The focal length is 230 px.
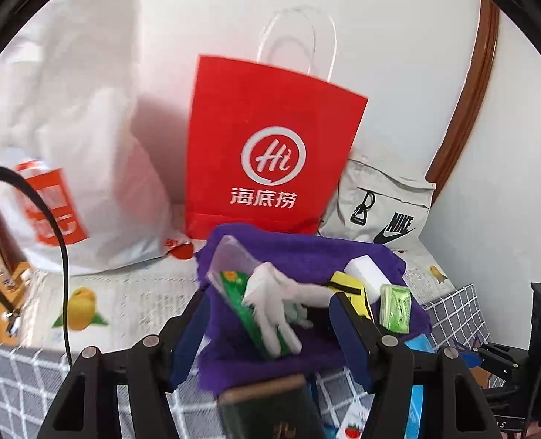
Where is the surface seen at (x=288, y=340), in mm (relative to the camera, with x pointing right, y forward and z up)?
(19, 217, -128)

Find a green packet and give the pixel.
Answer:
[243,310]

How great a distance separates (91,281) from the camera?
0.765 ft

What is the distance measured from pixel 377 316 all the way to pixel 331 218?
0.643 feet

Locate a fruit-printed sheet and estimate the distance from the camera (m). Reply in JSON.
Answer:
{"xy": [126, 299], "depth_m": 0.236}

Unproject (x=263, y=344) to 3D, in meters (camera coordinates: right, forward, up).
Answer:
(-0.008, 0.220, -0.135)

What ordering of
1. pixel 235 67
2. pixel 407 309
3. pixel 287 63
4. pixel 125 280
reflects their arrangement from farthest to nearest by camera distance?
1. pixel 287 63
2. pixel 407 309
3. pixel 125 280
4. pixel 235 67

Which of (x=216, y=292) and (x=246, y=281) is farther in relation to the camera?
(x=246, y=281)

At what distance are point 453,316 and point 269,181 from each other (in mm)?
479

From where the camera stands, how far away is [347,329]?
0.278 feet

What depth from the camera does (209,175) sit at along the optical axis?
0.959 ft

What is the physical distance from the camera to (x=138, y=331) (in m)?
0.211

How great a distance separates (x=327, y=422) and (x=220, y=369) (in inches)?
5.79

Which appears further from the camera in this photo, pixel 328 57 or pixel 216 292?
pixel 328 57

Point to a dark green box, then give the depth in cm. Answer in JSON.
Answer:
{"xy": [274, 421], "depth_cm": 13.0}

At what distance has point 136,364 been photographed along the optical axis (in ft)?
0.177

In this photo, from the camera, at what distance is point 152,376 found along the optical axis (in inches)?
2.01

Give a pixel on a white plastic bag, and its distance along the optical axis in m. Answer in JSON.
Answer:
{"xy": [89, 147], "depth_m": 0.142}

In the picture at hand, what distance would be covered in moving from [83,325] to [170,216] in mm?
204

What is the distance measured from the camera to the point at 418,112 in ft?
1.546

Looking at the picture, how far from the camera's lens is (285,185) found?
32.4 cm
